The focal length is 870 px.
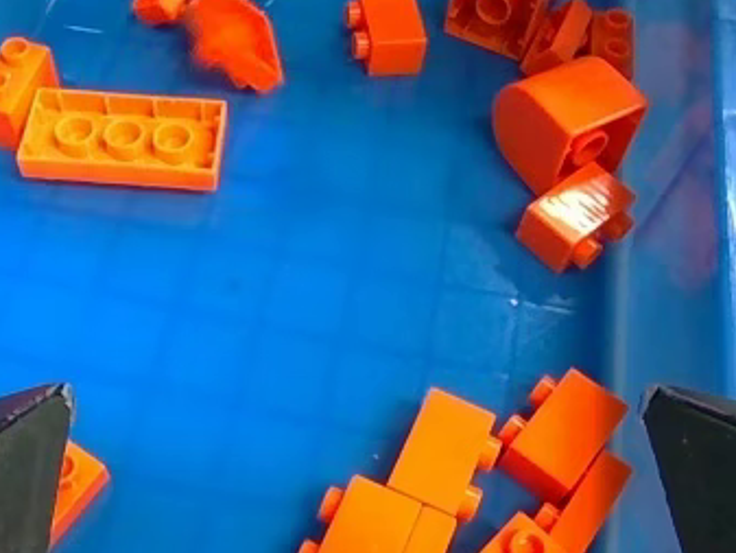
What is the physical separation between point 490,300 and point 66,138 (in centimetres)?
13.1

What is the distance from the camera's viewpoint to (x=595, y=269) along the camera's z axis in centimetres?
25.8

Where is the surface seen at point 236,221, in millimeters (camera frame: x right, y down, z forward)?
(-39, -16, 255)

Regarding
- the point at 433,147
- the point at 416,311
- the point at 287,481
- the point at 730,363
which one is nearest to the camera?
the point at 730,363

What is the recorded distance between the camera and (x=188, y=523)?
0.203m

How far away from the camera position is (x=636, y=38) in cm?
30.5

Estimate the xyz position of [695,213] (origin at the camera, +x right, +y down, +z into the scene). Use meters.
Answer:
(0.079, -0.015, 0.220)

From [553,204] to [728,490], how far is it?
17.2 centimetres

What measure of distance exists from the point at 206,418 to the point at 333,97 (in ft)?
0.395

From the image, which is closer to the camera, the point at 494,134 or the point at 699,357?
the point at 699,357

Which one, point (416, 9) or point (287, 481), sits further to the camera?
point (416, 9)

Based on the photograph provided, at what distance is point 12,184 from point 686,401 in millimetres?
216

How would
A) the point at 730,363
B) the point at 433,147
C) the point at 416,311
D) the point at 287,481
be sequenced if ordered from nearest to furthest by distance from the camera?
the point at 730,363, the point at 287,481, the point at 416,311, the point at 433,147

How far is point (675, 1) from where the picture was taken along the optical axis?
11.00 inches

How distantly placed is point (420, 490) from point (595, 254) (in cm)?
9.1

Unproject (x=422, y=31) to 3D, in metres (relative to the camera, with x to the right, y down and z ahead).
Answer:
(0.017, -0.078, 0.288)

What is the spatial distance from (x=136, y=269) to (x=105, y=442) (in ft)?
0.175

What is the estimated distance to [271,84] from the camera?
280 mm

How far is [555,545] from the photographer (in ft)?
0.638

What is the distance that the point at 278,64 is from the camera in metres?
0.280

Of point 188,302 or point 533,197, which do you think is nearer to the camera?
point 188,302

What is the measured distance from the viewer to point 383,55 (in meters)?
0.287

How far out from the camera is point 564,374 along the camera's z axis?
23.7cm
